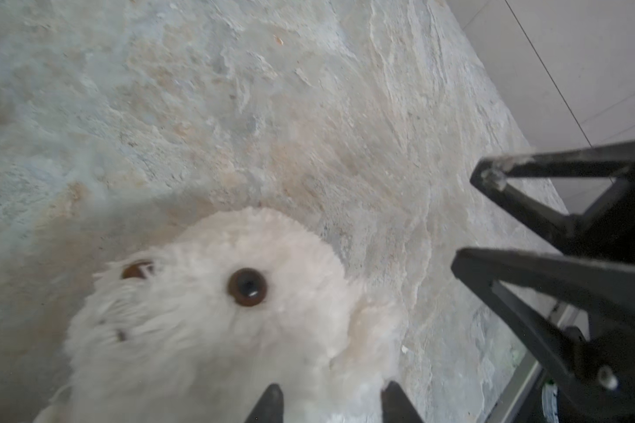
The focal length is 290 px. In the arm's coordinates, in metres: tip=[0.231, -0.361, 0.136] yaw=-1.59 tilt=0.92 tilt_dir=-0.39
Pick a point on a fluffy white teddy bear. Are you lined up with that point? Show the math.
Fluffy white teddy bear: pixel (234, 310)
Where the gripper would land, going straight down: (297, 390)
Gap right in the image ≈ -0.029 m
Gap up in the image ≈ 0.028 m
Image right, in the arm's axes = (cos(yaw), sin(yaw)) = (cos(-1.59), sin(-1.59)) = (-0.019, -1.000)
Image up, in the arm's axes = (-sin(yaw), cos(yaw)) = (1.000, -0.019)
Move = gap right × image right + gap up × image up = -0.029 × (-0.019, -1.000) + 0.028 × (1.000, -0.019) = (0.029, 0.028) m
Goal = tip + move = (0.231, -0.361) + (0.029, 0.028) = (0.260, -0.333) m
Length of the move = √(0.029² + 0.028²) = 0.040 m
Lined up (within 0.02 m)? 0.040 ≥ 0.02, so no
